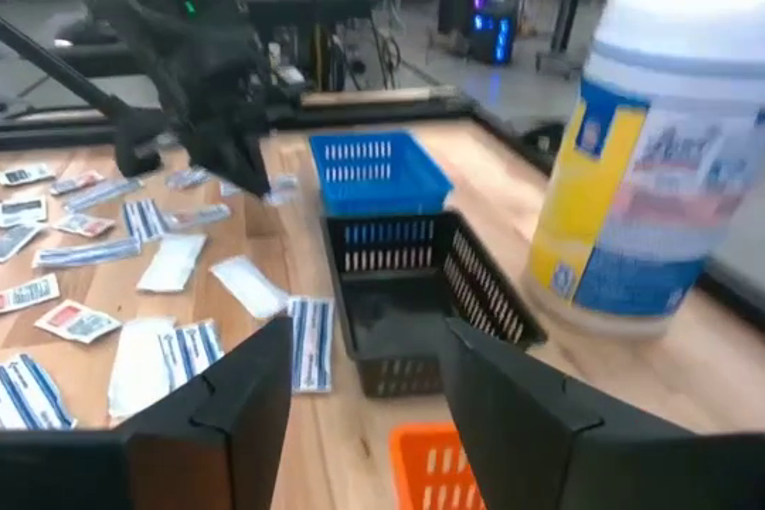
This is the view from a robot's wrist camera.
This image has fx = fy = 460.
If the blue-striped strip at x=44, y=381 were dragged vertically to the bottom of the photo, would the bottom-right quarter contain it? No.
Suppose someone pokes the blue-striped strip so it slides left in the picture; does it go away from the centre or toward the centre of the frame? Away from the centre.
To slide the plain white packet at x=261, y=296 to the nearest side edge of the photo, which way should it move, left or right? Left.
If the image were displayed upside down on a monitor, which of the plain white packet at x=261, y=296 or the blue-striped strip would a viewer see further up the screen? The blue-striped strip.
